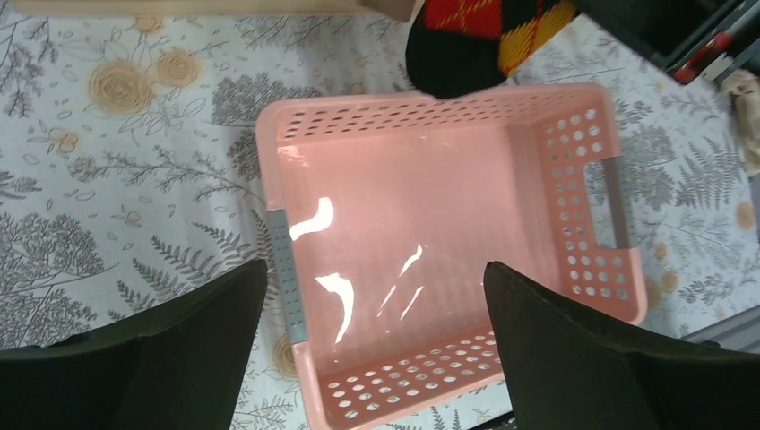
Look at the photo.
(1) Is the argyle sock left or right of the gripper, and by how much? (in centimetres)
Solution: 4.7cm to the right.
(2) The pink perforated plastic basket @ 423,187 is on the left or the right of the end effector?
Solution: Right.
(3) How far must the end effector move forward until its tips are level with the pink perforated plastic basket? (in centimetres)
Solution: 16.6cm.
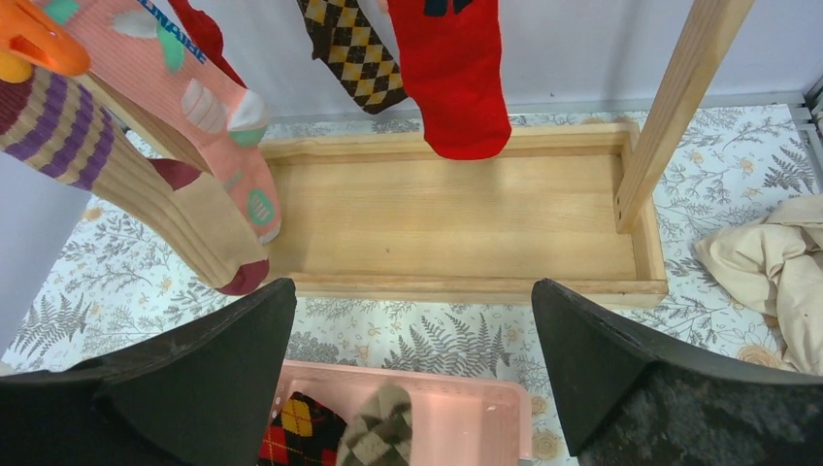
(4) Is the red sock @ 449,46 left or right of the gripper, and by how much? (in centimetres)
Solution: 2.5cm to the right.
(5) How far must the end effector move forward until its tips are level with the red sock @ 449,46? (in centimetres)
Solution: 21.6cm.
